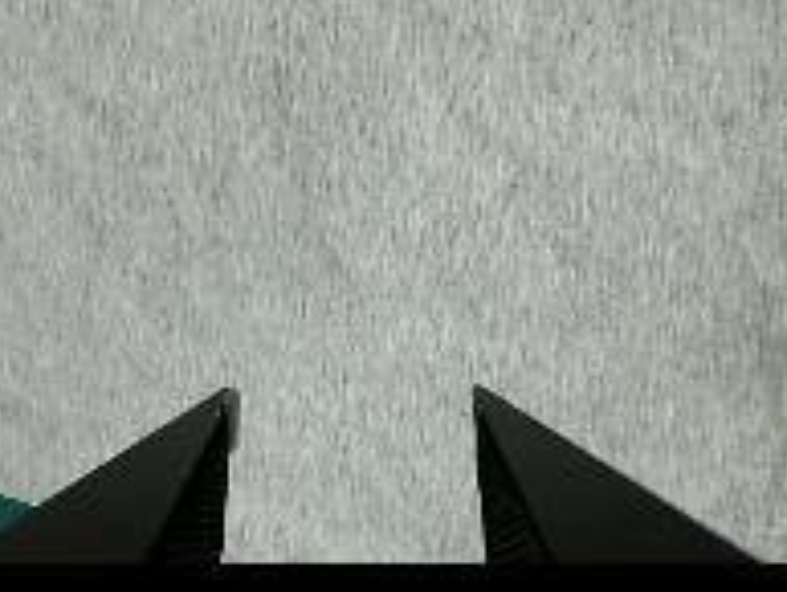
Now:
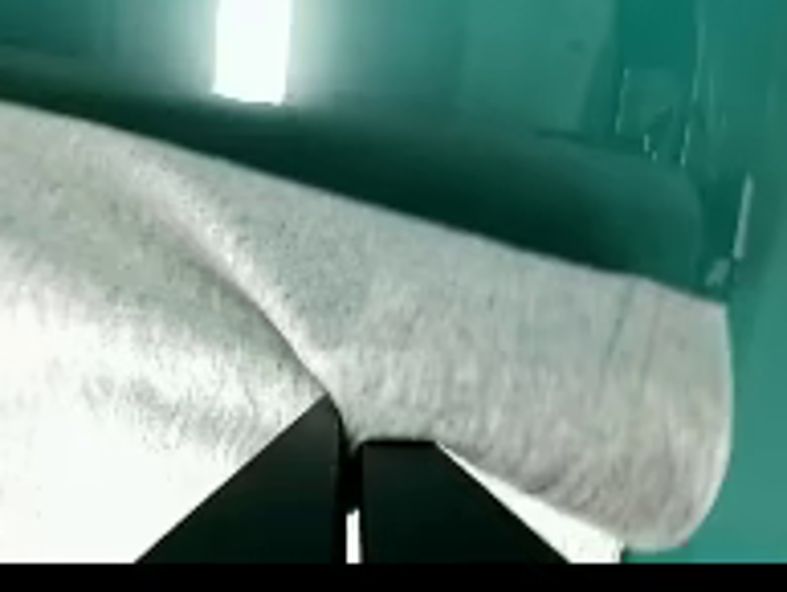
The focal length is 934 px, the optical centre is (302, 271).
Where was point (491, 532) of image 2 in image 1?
on the gripper
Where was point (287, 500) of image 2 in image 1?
on the gripper
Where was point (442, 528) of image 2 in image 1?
on the gripper
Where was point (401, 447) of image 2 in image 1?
on the gripper
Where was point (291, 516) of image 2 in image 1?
on the gripper
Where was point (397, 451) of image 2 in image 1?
on the gripper
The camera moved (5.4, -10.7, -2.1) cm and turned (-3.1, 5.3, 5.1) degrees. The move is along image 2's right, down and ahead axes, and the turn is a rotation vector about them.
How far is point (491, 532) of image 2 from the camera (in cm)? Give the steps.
In image 1: it moves with the camera, so can't triangulate
Depth by eye ~ 11.0 cm
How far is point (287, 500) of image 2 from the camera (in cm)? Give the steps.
In image 1: it moves with the camera, so can't triangulate
Depth by eye ~ 12.0 cm
